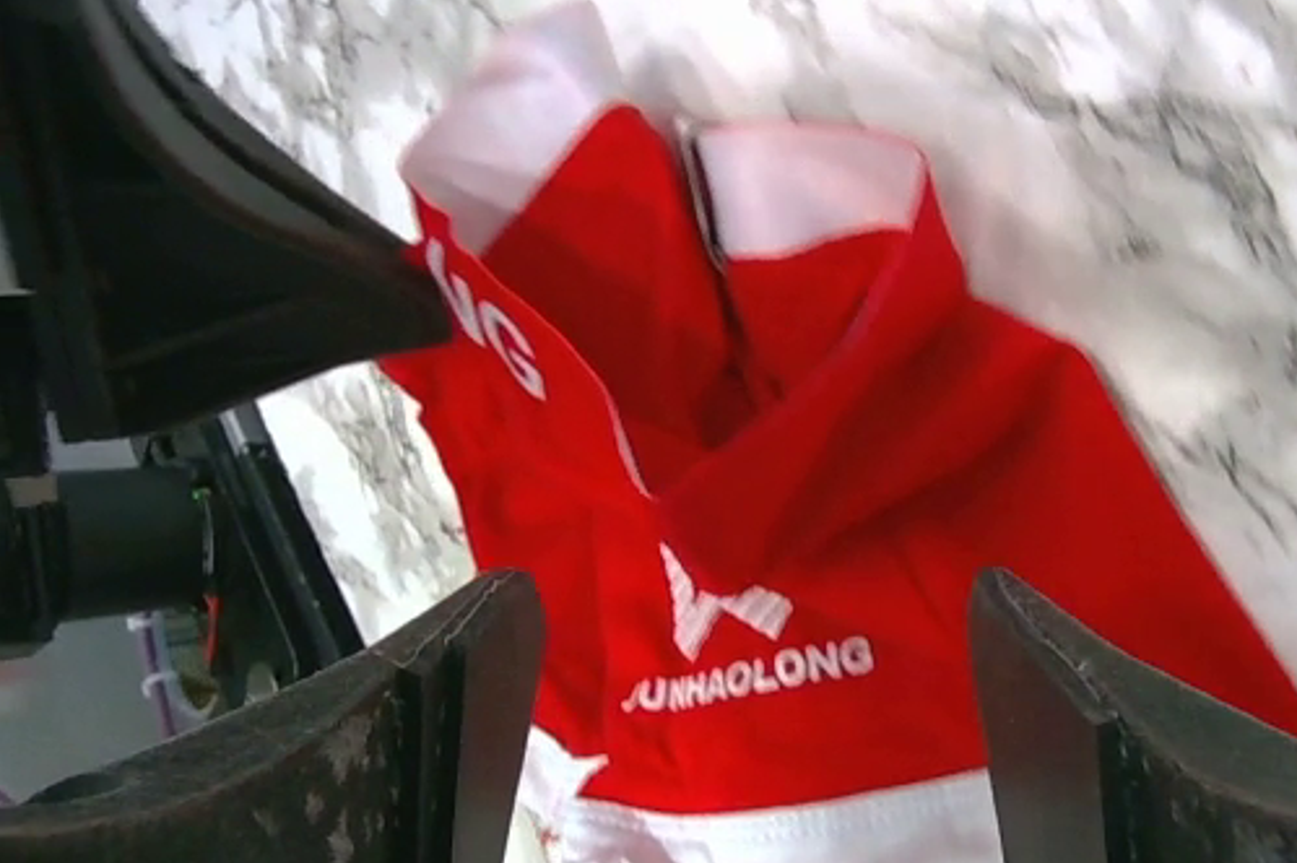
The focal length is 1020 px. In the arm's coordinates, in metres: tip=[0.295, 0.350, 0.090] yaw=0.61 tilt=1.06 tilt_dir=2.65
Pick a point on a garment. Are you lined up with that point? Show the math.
Garment: at (760, 736)
Spot straight below the gripper: (959, 564)
Offset right in the image ≈ -0.036 m
Offset up in the image ≈ -0.034 m
Image right, in the arm's axes = (cos(yaw), sin(yaw)) = (cos(0.61), sin(0.61)) = (0.820, 0.573)
Image up, in the arm's axes = (-sin(yaw), cos(yaw)) = (-0.573, 0.820)
Move = offset right × image right + offset up × image up = -0.036 × (0.820, 0.573) + (-0.034) × (-0.573, 0.820) = (-0.010, -0.049) m
Target = tip + move = (0.295, 0.350) + (-0.010, -0.049) = (0.285, 0.301) m
Distance to move = √((-0.010)² + (-0.049)²) = 0.050 m
Lined up (within 0.02 m)? 0.050 ≥ 0.02, so no
